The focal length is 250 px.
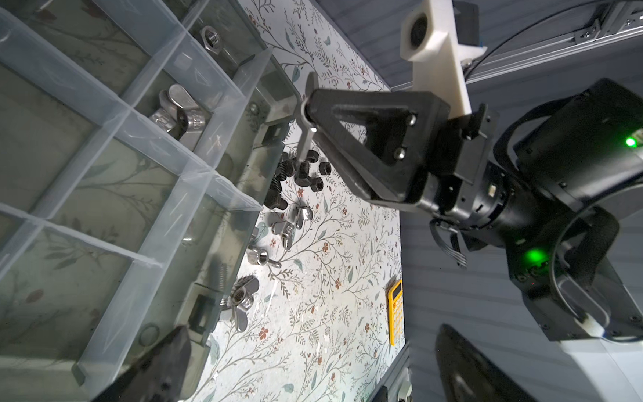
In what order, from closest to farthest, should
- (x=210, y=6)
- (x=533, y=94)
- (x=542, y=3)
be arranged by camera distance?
(x=210, y=6) → (x=542, y=3) → (x=533, y=94)

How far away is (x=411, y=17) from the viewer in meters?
0.19

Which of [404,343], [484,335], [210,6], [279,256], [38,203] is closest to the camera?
[38,203]

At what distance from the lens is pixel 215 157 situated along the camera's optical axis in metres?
0.20

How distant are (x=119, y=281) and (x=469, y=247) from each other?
29.6cm

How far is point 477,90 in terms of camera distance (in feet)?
2.29

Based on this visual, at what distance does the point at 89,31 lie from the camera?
0.572ft

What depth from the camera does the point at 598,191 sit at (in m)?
0.17

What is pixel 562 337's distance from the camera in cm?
19.5

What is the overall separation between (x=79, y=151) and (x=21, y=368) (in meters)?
0.13

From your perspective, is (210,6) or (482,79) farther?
(482,79)

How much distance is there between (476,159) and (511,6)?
0.56 meters

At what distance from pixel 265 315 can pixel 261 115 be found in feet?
0.77

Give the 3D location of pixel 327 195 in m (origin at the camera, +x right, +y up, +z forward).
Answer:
(0.009, 0.009, 0.434)

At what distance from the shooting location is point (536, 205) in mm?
192

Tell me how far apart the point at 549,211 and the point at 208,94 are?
29.7cm

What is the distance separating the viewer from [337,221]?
460 mm

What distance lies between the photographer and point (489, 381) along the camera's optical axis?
70mm

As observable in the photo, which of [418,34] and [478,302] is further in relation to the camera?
[478,302]

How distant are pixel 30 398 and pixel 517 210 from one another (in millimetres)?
311

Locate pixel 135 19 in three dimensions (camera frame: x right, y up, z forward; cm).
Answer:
(-14.0, 12.7, 17.9)

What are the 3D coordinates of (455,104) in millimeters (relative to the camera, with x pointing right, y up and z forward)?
(91, 62, 173)

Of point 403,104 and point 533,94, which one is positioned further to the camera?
point 533,94
